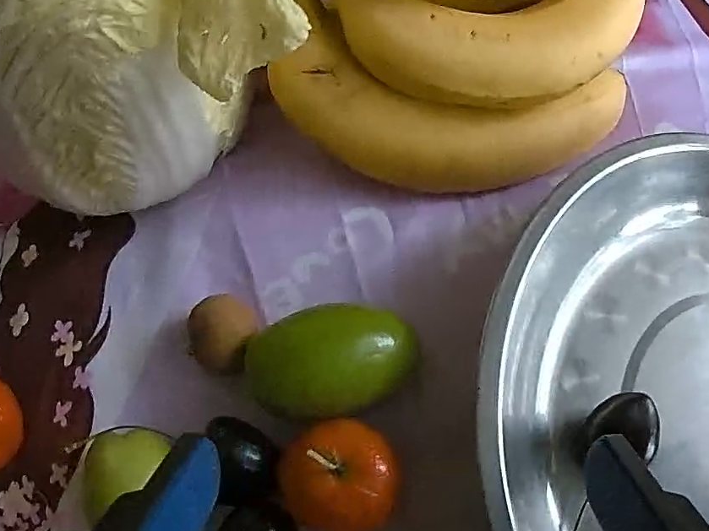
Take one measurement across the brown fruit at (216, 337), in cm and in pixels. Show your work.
Real size ≈ 2.6 cm
Edges: (203, 367), (235, 297)
Size in pixels = √((235 − 203)² + (367 − 297)²) = 77 px
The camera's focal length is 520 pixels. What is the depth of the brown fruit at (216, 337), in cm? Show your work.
Distance from the camera = focal length × real size ÷ size in pixels = 520 × 2.6 ÷ 77 = 17.6 cm
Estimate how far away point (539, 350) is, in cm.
17.5
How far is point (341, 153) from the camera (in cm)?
18.7
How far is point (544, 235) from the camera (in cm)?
16.6
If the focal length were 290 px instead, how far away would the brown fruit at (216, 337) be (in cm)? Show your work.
Distance from the camera = focal length × real size ÷ size in pixels = 290 × 2.6 ÷ 77 = 9.8 cm
